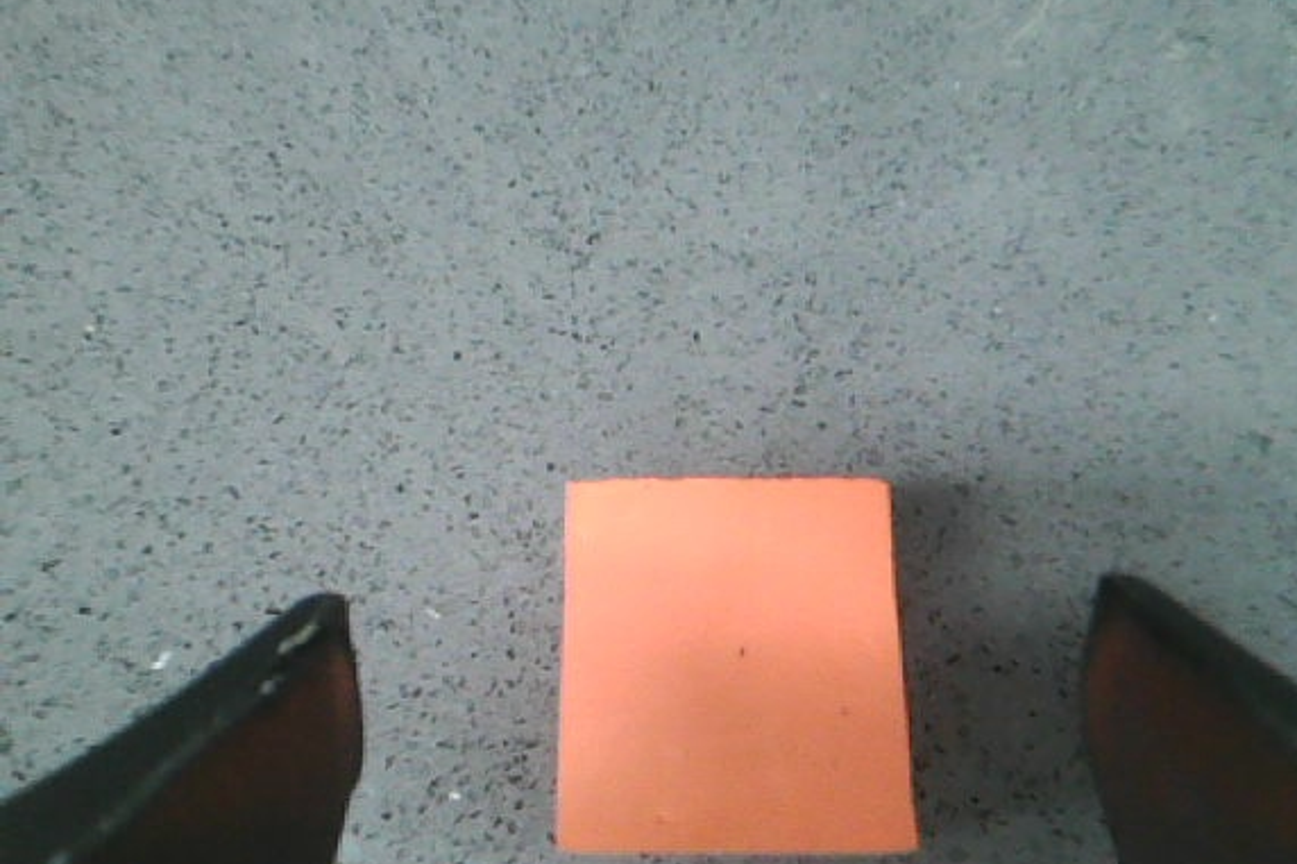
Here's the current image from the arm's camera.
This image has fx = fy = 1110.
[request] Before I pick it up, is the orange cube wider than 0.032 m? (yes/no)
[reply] yes
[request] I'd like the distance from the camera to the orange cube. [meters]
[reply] 0.188
